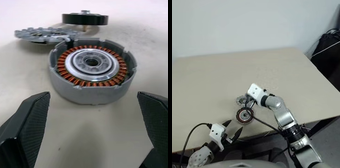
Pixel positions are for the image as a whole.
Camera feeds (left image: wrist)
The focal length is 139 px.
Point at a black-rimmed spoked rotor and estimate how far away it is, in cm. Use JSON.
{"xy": [85, 19], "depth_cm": 21.1}
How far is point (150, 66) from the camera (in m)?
0.183
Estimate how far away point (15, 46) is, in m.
0.198
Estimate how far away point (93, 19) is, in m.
0.212
